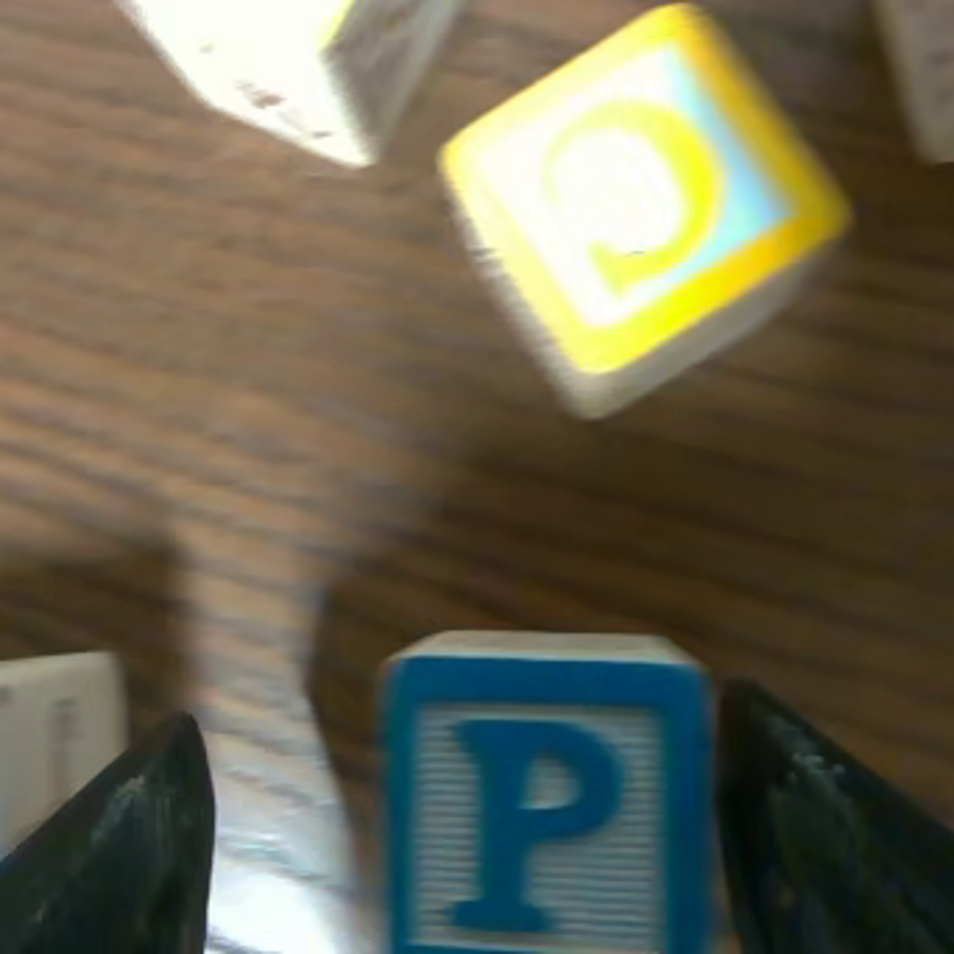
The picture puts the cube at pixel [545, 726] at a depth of 84 millimeters.
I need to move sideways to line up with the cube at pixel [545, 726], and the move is 11 millimeters right.
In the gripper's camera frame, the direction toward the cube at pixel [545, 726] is up.
